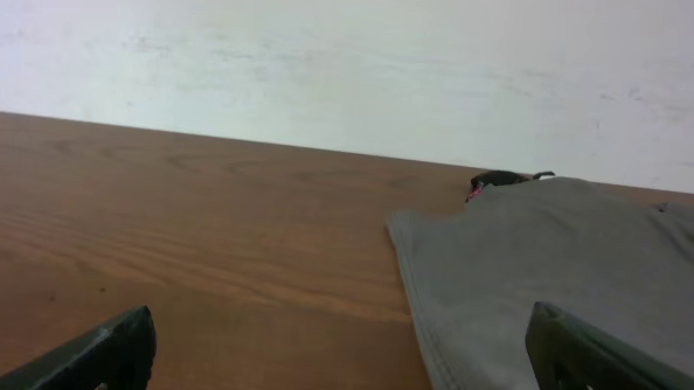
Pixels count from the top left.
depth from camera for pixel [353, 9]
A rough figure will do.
Around 51 centimetres

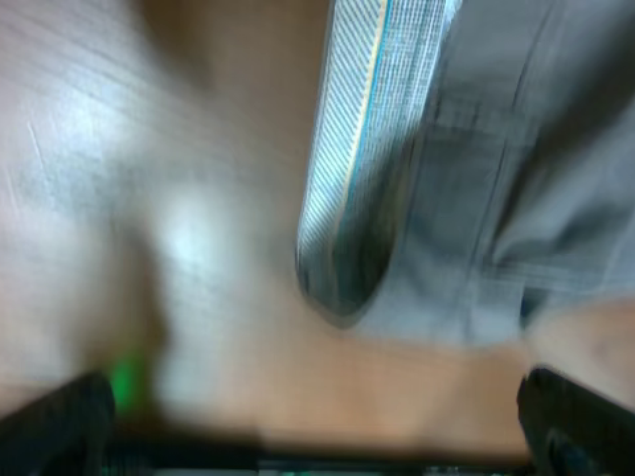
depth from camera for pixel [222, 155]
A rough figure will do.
Around 18 centimetres

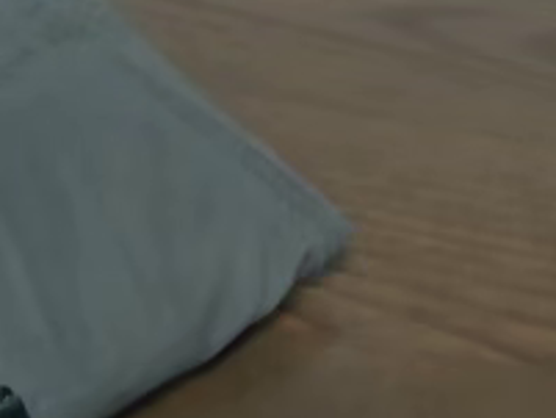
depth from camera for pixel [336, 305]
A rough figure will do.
Around 34 centimetres

